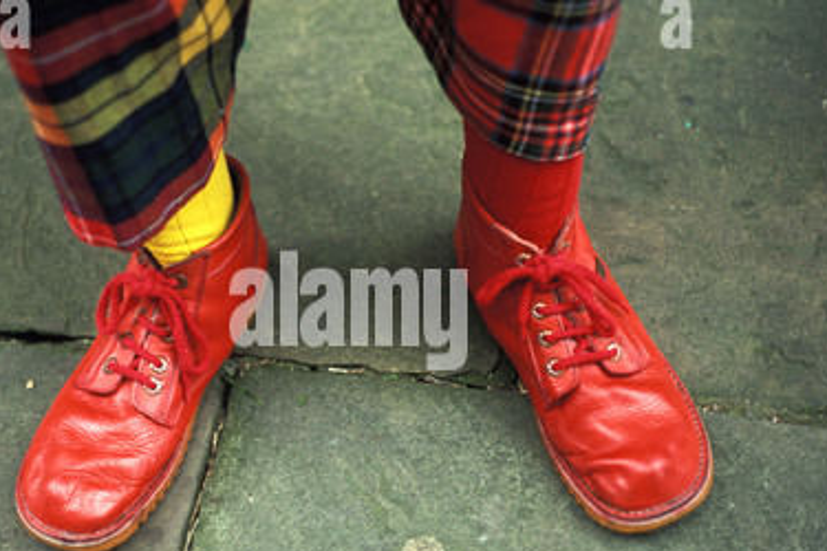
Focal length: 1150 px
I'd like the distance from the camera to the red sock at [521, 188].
roughly 65.7cm
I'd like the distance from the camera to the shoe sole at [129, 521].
roughly 70.2cm
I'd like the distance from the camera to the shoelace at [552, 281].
roughly 70.8cm
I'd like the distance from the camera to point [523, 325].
roughly 71.6cm
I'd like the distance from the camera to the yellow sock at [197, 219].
roughly 68.7cm
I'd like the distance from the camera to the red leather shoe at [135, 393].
roughly 71.8cm
